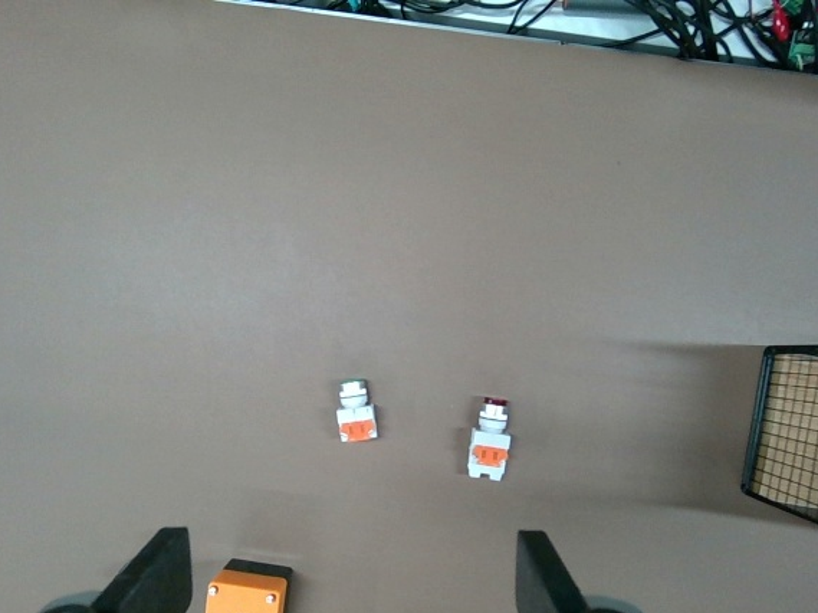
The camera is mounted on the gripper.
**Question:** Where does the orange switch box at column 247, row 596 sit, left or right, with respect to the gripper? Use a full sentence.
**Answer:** To reach the orange switch box at column 247, row 596, the hand has to go left.

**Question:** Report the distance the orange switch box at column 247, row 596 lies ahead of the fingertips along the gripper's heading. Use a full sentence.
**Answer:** Looking down the gripper's axis, the fingertips are behind the orange switch box at column 247, row 596 by 36.2 cm.

